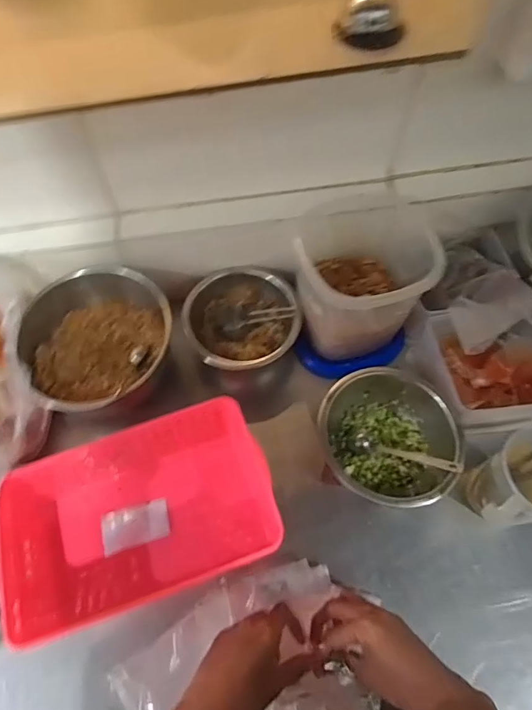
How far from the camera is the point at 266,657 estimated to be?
40.5cm

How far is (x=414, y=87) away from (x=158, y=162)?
33.9 centimetres

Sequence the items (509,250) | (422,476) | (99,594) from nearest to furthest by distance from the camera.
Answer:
(99,594), (422,476), (509,250)

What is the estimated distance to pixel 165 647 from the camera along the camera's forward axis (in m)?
0.508

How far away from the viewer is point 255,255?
2.134ft

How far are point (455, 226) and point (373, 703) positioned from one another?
1.971 ft

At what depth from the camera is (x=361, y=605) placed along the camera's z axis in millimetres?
478

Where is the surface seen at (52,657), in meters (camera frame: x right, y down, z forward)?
(-0.255, 0.356, 0.530)

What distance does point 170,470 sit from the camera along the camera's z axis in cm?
57.4

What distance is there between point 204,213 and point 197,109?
144 millimetres

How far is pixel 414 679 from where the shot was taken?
0.416m

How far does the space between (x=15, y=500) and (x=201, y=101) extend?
21.38 inches

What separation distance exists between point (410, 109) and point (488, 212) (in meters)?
0.197

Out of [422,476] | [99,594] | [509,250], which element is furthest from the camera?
[509,250]

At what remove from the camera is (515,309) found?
57.9 cm

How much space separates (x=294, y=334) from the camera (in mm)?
631

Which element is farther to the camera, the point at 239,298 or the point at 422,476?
the point at 239,298

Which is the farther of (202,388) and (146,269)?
(202,388)

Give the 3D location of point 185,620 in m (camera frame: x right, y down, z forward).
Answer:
(-0.095, 0.300, 0.524)

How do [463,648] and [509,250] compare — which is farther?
[509,250]

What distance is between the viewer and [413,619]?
0.577 meters

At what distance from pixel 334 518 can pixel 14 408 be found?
1.432 feet

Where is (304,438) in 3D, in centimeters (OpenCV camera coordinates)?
(5.0, 11.2, 63.2)
